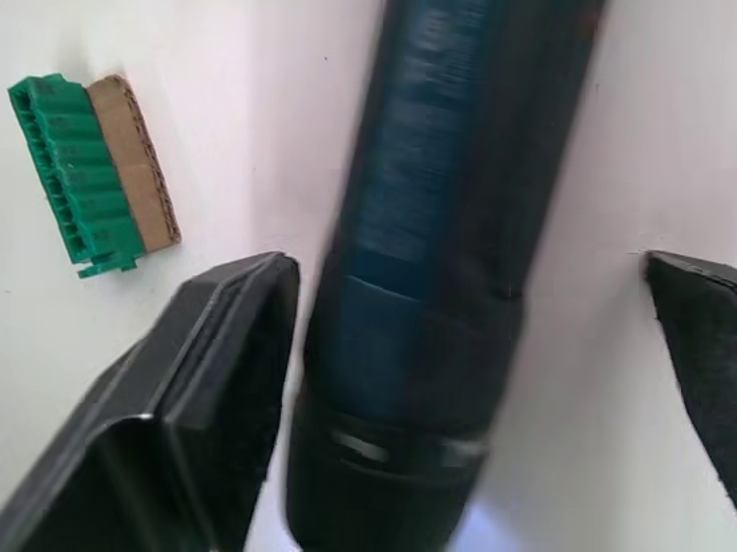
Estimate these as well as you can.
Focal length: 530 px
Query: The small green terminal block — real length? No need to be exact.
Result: 5 cm
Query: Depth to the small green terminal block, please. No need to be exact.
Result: 12 cm
